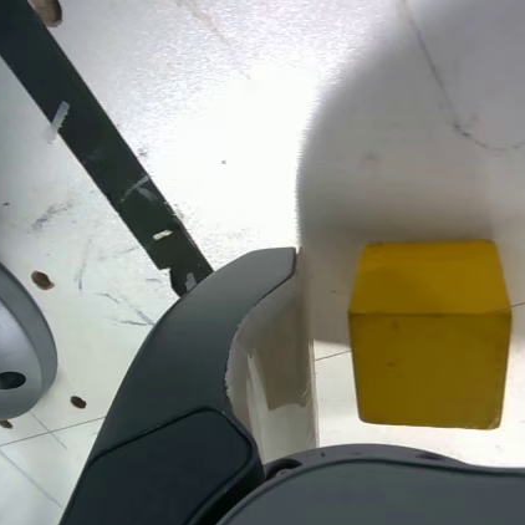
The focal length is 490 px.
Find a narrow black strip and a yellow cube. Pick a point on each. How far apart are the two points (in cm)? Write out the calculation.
Narrow black strip: at (96, 137), depth ≈ 15.5 cm
Yellow cube: at (431, 332), depth ≈ 12.3 cm
Gap across the image ≈ 11.6 cm
Depth gap = 15.5 - 12.3 = 3.2 cm
Distance = sqrt(gap across the image^2 + depth gap^2) = sqrt(11.6^2 + 3.2^2) = 12.0 cm
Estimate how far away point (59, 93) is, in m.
0.15
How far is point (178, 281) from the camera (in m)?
0.18
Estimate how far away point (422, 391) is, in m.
0.13
